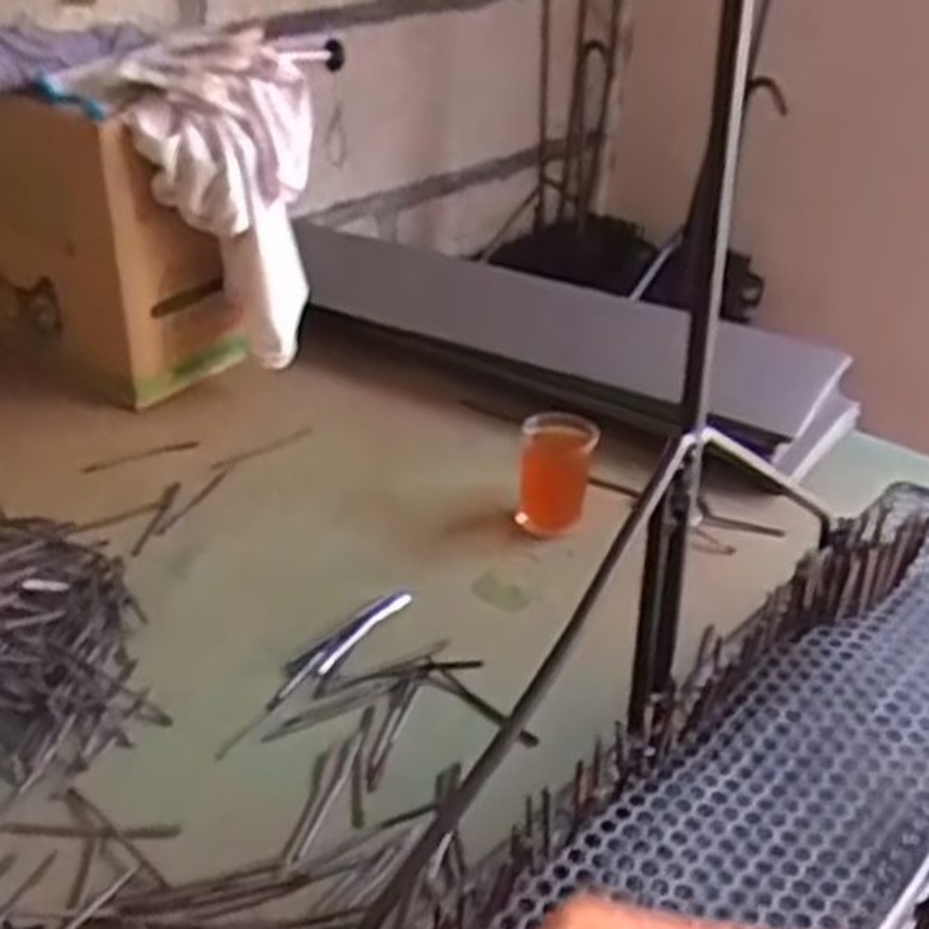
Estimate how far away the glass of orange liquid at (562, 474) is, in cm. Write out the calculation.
Endpoints: (564, 414), (535, 537)
Actual size ≈ 9.4 cm
Apparent size = √((564 - 535)² + (537 - 414)²) = 126 px
Focal length ≈ 1130 px
Depth = focal length · actual size / apparent size = 1130 · 9.4 / 126 = 84.3 cm
